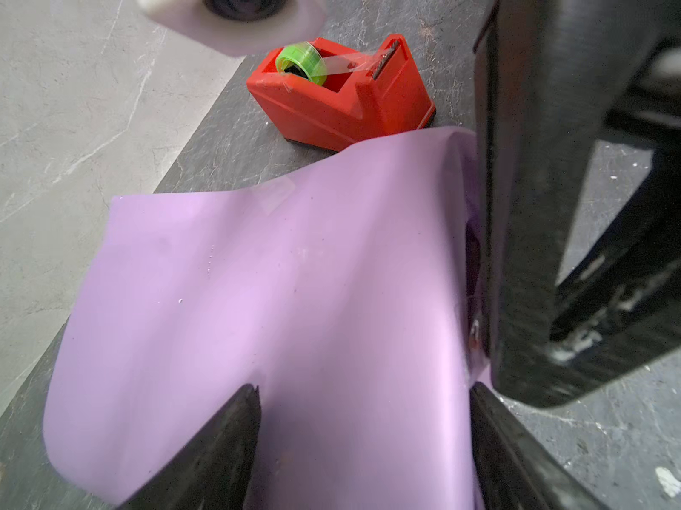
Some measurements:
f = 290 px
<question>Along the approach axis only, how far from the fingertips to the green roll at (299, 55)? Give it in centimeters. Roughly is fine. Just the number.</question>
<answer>20</answer>
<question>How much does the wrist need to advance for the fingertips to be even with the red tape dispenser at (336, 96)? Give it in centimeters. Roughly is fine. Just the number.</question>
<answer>17</answer>
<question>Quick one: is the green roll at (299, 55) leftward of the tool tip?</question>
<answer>Yes.</answer>
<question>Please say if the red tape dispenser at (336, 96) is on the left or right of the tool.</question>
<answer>left</answer>
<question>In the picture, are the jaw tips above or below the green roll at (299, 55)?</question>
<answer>Below.</answer>
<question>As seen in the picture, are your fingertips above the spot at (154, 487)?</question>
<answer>Yes.</answer>
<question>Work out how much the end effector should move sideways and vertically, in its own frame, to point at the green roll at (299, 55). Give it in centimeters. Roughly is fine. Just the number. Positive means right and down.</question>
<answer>(-5, -11)</answer>
